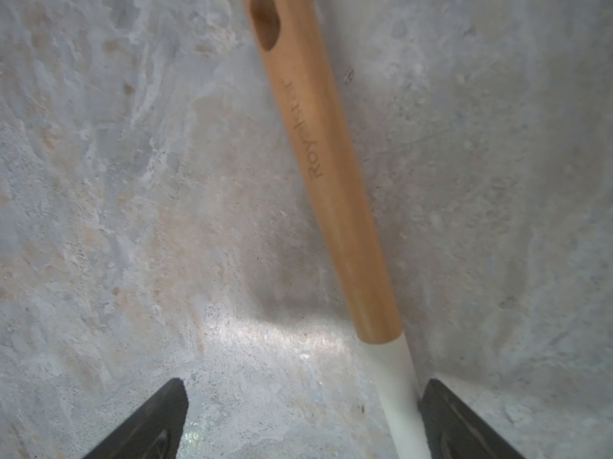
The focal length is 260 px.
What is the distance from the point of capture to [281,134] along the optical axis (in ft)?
0.347

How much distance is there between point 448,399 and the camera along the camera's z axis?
3.04 inches

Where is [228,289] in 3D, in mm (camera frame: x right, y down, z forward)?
(-37, 27, 122)

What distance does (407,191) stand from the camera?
0.098 meters

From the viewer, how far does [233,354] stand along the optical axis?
0.126 metres

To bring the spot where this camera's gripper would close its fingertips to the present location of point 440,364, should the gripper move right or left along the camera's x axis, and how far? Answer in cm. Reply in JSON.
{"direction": "right", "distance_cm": 5.6}

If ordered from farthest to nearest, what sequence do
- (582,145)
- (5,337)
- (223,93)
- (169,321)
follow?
(5,337), (169,321), (223,93), (582,145)

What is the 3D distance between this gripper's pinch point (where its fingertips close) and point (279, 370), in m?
0.033

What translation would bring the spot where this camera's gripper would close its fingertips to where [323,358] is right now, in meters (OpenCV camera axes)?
(0.009, 0.000, 0.023)

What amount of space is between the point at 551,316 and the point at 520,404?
36mm

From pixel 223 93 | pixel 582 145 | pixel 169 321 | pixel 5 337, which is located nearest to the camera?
pixel 582 145

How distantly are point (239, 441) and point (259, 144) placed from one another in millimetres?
143

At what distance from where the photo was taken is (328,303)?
0.111 m

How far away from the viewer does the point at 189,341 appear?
5.18 inches

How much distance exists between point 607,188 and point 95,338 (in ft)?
0.787

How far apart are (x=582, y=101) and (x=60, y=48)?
8.19 inches

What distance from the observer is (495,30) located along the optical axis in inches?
3.38

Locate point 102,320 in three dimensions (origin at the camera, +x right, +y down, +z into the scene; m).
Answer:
(-0.117, 0.049, 0.143)

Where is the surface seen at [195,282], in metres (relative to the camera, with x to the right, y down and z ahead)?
(-0.055, 0.025, 0.125)

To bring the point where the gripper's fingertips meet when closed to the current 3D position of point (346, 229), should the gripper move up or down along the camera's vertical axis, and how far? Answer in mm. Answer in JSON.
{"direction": "up", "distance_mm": 55}

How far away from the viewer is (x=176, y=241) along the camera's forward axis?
124mm

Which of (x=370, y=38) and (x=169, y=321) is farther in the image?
(x=169, y=321)

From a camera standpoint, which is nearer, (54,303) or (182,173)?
(182,173)

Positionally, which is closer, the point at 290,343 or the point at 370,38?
the point at 370,38

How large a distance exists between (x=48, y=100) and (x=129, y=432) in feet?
0.496

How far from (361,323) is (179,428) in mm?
71

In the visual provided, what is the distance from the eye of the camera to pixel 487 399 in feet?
0.334
